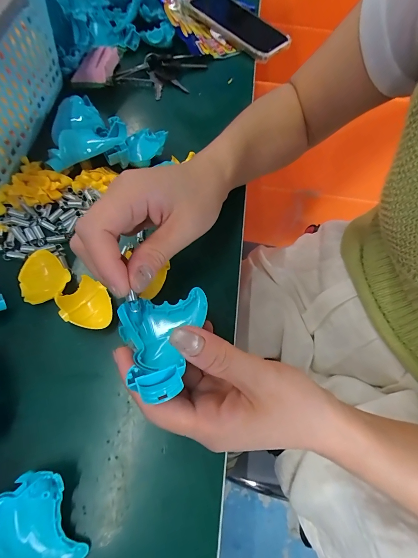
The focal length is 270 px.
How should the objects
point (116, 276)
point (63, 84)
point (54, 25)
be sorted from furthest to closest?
point (63, 84)
point (54, 25)
point (116, 276)

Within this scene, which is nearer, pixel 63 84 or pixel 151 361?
pixel 151 361

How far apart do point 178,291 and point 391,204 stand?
0.591ft

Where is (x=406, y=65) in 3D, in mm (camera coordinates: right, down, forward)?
(141, -152, 195)

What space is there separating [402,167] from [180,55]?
1.092 feet

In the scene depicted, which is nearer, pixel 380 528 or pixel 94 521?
pixel 94 521

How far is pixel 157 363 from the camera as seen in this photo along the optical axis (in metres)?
0.17

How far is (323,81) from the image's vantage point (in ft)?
0.84

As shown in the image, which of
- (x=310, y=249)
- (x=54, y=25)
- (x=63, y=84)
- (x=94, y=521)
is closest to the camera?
(x=94, y=521)

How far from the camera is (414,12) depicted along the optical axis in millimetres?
171

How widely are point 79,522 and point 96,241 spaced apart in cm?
18.1

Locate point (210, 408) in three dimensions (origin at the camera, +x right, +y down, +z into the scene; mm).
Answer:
(1, 73, 155)

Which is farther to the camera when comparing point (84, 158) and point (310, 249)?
point (310, 249)

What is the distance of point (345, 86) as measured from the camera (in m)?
0.25

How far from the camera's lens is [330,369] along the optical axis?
15.31 inches

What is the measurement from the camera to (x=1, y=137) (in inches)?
9.84

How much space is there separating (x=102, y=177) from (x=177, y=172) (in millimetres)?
122

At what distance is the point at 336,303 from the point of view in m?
0.35

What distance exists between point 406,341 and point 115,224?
0.31 metres

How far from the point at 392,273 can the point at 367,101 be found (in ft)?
0.56

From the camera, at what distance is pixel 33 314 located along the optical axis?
0.23 meters

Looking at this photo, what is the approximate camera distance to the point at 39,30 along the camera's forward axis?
272 millimetres

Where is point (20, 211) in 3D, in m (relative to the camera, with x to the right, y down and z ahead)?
(-0.177, -0.063, 0.256)
